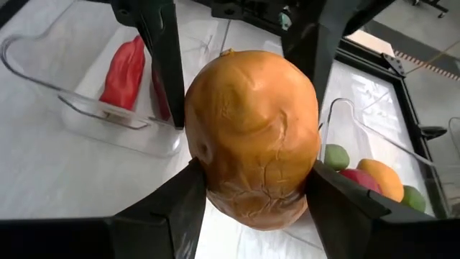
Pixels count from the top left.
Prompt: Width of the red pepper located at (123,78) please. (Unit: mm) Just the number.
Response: 40

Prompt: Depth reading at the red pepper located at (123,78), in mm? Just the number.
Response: 296

